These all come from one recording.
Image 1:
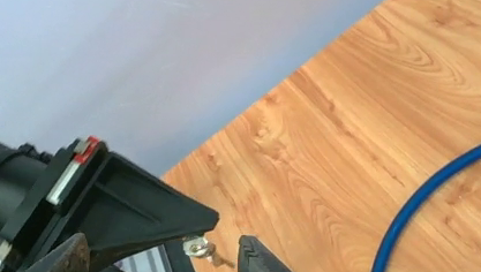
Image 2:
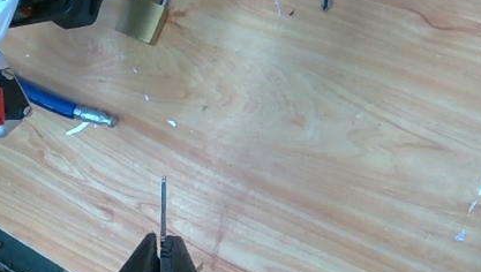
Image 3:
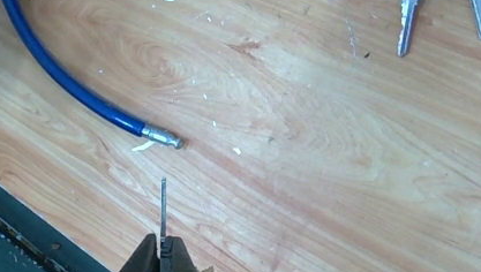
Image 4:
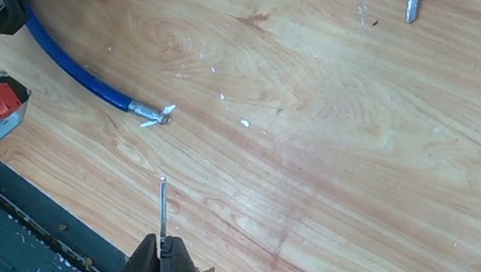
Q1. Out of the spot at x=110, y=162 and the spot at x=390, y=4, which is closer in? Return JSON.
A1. {"estimate": "spot at x=390, y=4"}

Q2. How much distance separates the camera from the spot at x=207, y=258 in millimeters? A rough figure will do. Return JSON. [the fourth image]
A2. {"estimate_mm": 359}

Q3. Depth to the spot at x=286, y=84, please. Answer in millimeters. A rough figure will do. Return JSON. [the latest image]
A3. {"estimate_mm": 345}

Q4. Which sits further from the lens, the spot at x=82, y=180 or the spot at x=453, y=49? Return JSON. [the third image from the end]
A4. {"estimate": "spot at x=82, y=180"}

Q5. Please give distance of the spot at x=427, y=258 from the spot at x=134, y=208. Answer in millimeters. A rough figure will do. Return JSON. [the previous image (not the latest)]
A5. {"estimate_mm": 210}

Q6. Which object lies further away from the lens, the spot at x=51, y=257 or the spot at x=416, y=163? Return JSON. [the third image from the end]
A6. {"estimate": "spot at x=51, y=257"}

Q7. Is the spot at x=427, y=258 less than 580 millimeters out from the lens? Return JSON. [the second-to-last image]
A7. {"estimate": true}

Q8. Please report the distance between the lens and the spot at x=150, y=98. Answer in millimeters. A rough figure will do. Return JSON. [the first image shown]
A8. {"estimate_mm": 733}

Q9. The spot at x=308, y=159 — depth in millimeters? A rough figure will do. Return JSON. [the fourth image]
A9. {"estimate_mm": 336}

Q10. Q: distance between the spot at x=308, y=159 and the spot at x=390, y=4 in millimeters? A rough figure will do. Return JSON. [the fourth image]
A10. {"estimate_mm": 107}

